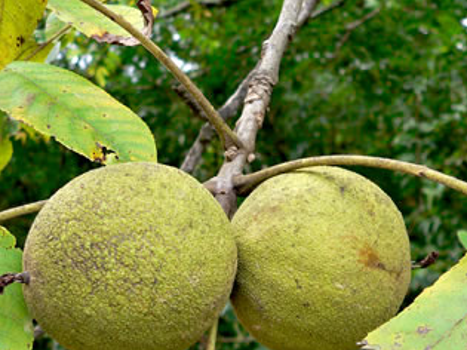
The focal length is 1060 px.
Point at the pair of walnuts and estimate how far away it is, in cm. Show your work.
Location: (199, 258)
Opposite edges: (24, 267), (409, 258)
Apparent span = √((409 − 24)² + (267 − 258)²) = 385 px
Actual span ≈ 10.7 cm
Depth = focal length × actual span ÷ apparent span = 1060 × 10.7 ÷ 385 = 29.5 cm
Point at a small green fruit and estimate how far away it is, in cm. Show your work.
Location: (129, 264)
Opposite edges: (30, 309), (227, 218)
Apparent span = √((227 − 30)² + (309 − 218)²) = 217 px
Actual span ≈ 5.9 cm
Depth = focal length × actual span ÷ apparent span = 1060 × 5.9 ÷ 217 = 28.8 cm
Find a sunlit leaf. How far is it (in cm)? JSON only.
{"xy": [444, 343], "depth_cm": 25.0}
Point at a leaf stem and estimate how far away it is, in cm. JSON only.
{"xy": [398, 168], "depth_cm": 29.1}
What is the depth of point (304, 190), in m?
0.31
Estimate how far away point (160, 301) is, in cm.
28.4
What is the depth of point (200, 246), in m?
0.29
